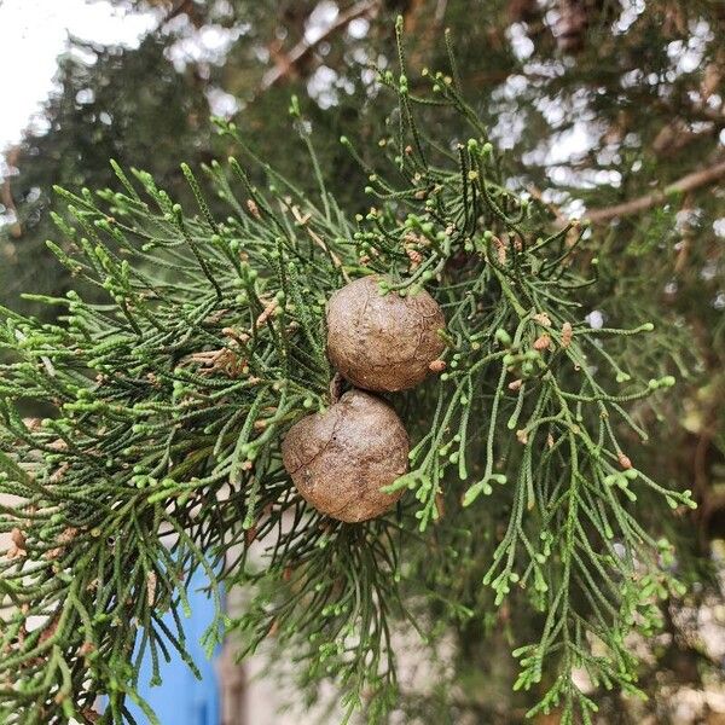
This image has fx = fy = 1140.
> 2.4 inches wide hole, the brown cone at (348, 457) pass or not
Yes
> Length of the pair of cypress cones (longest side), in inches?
About 2.3 inches
